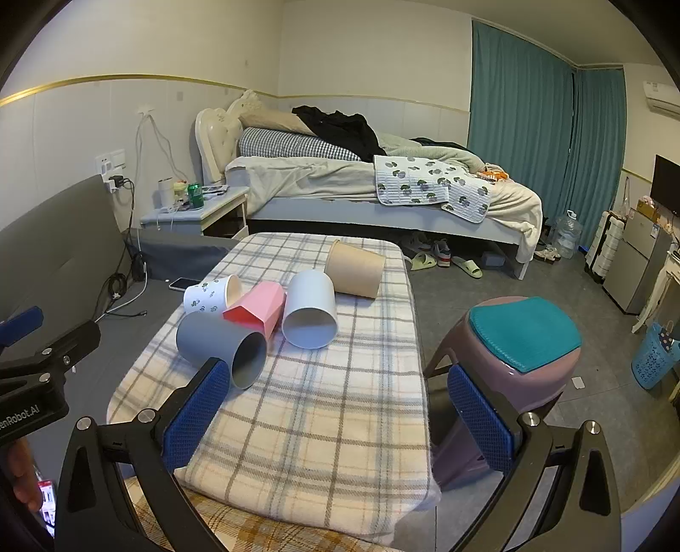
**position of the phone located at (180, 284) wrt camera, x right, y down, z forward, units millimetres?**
(-539, -3, 776)

